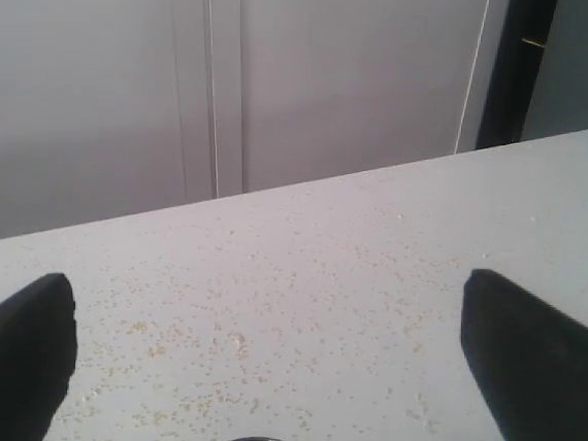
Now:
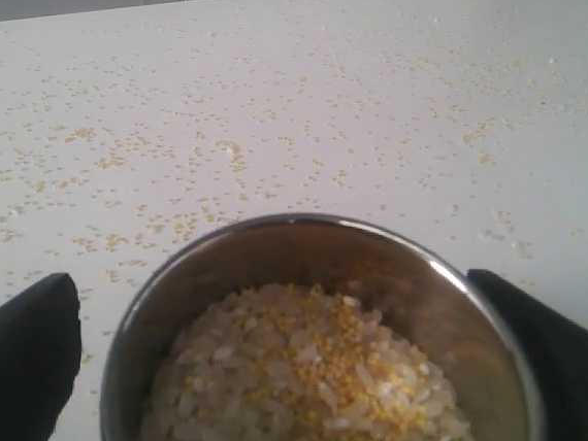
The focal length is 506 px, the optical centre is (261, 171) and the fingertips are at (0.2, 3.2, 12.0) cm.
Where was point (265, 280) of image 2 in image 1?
out of view
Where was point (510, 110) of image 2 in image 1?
[443, 303]
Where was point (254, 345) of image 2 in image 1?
out of view
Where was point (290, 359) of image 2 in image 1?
out of view
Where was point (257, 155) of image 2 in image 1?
[256, 344]
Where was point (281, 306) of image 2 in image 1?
out of view
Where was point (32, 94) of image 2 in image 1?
[104, 292]
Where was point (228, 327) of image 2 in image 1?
out of view
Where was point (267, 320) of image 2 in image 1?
out of view
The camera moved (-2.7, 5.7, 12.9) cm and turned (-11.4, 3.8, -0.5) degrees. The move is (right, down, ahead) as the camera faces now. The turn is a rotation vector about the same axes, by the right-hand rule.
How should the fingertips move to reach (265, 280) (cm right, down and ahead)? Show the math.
Same point in image 1: out of view, so can't triangulate
Estimated depth ≈ 11.3 cm
Right of the camera = (x − centre x) × depth / focal length = (265 − 261) × 11.3 / 506 = 0.1 cm
Down from the camera = (y − centre y) × depth / focal length = (280 − 171) × 11.3 / 506 = 2.4 cm
From the fingertips = (right, down, depth) − fingertips = (0.1, 2.4, 11.3) − (0.2, 3.2, 12.0) = (-0.1, -0.8, -0.7) cm
Between the fingers? yes
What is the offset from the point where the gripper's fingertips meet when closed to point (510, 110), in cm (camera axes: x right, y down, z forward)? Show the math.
Same point in image 1: (443, 303)
Lens distortion: small
With the camera's turn undone = (443, 303) rotated by (11.4, -3.8, 0.5) degrees = (400, 199)
Parallax in x = 400 − 510 = -110 px
Pixels from centre = 400 − 261 = 139 px
Depth = (focal length × move right − pixels from centre × move ahead) / parallax = (506 × (-2.7) − 139 × 12.9) / (-110) = (-1366.2 − 1793.1) / (-110) = -3159.3 / (-110) = 28.7 cm
Right of the camera ≈ 13.9 cm
Down from the camera ≈ -3.4 cm
From the fingertips = (right, down, depth) − fingertips = (13.9, -3.4, 28.7) − (0.2, 3.2, 12.0) = (13.7, -6.6, 16.7) cm
Between the fingers? no
